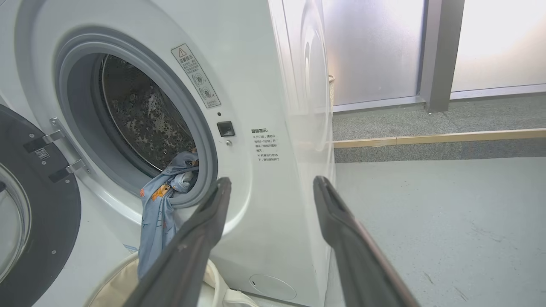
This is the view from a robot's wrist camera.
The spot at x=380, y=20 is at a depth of 87 centimeters.
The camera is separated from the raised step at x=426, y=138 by 76 centimeters.
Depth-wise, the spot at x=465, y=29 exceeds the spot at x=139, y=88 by 23 centimeters.
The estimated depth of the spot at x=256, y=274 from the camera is 43 centimeters.
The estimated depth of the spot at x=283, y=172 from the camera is 27 centimeters.
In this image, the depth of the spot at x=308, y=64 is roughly 33 centimeters.
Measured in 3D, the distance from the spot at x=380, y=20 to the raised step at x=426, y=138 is 53 centimeters.
